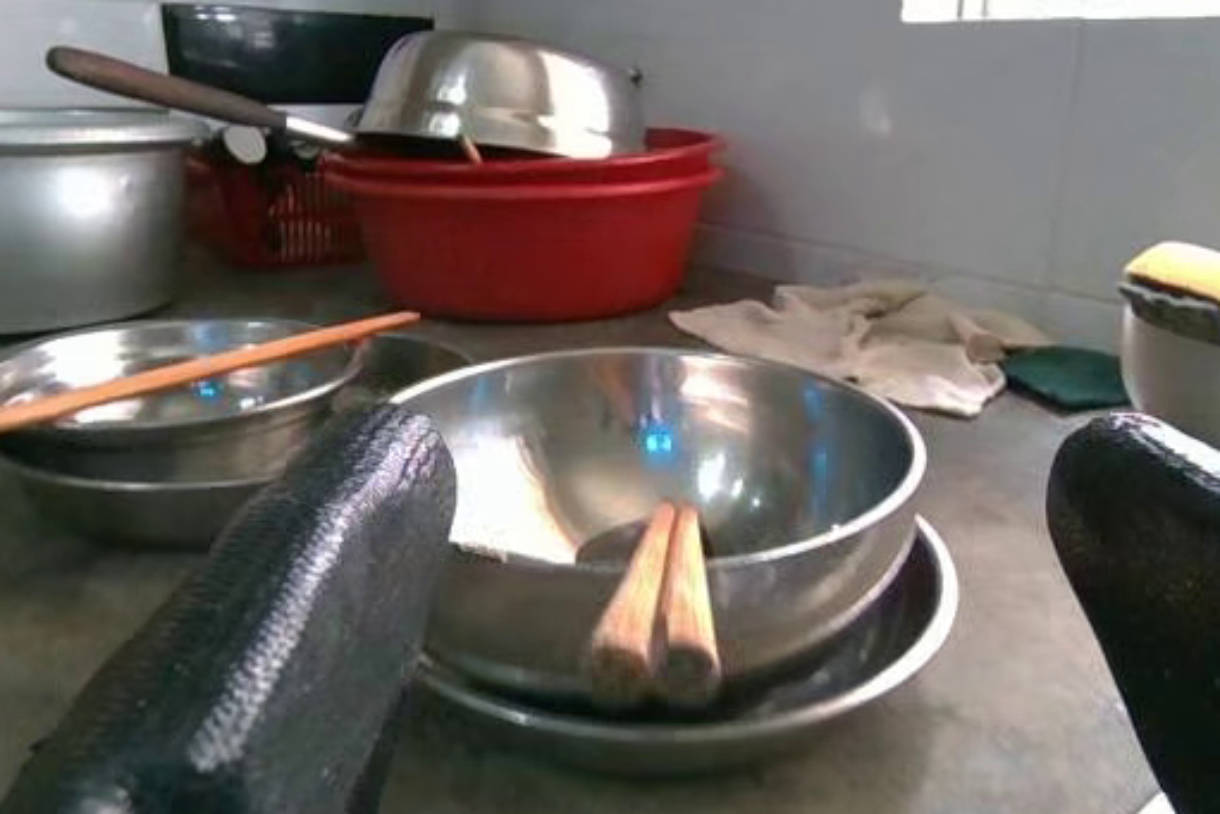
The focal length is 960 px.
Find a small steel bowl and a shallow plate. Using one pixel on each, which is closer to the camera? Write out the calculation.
Small steel bowl: at (447, 84), depth ≈ 61.2 cm
Shallow plate: at (760, 724), depth ≈ 20.1 cm
Depths: 20.1 < 61.2
Closer to the camera: shallow plate
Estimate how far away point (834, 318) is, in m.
0.61
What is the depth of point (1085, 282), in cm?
56.6
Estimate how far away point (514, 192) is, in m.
0.57
